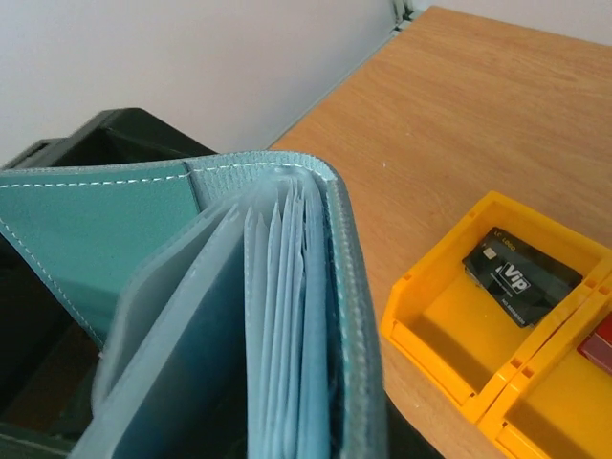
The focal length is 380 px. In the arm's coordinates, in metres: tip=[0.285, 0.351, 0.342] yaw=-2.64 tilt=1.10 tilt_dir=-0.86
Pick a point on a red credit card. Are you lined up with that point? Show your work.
Red credit card: pixel (596, 348)
Spot straight below the gripper: (444, 451)
Gap right in the image ≈ 0.144 m
Gap up in the image ≈ 0.073 m
Image right, in the arm's axes = (cos(yaw), sin(yaw)) = (cos(-2.64), sin(-2.64)) = (-0.877, -0.481)
Image up, in the arm's axes = (-sin(yaw), cos(yaw)) = (0.481, -0.877)
Move = gap right · image right + gap up · image up = 0.144 · (-0.877, -0.481) + 0.073 · (0.481, -0.877) = (-0.091, -0.133) m
New position = tip + move = (0.285, 0.351) + (-0.091, -0.133) = (0.194, 0.218) m
Length of the move = √((-0.091)² + (-0.133)²) = 0.161 m
Lined up (within 0.02 m)? 0.161 ≥ 0.02, so no
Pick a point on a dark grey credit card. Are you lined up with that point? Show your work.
Dark grey credit card: pixel (526, 279)
Spot straight below the gripper: (444, 451)
Gap right in the image ≈ 0.106 m
Gap up in the image ≈ 0.136 m
Image right, in the arm's axes = (cos(yaw), sin(yaw)) = (cos(-2.64), sin(-2.64)) = (-0.877, -0.481)
Image up, in the arm's axes = (-sin(yaw), cos(yaw)) = (0.481, -0.877)
Move = gap right · image right + gap up · image up = 0.106 · (-0.877, -0.481) + 0.136 · (0.481, -0.877) = (-0.028, -0.170) m
New position = tip + move = (0.285, 0.351) + (-0.028, -0.170) = (0.257, 0.181) m
Length of the move = √((-0.028)² + (-0.170)²) = 0.172 m
Lined up (within 0.02 m)? 0.172 ≥ 0.02, so no
